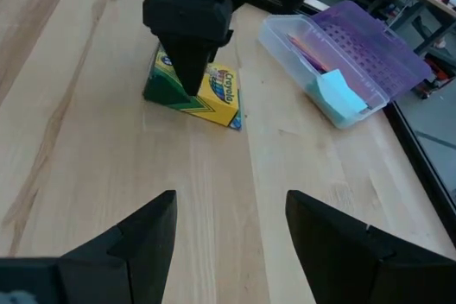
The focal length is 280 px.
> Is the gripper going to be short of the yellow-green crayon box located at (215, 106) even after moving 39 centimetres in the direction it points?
no
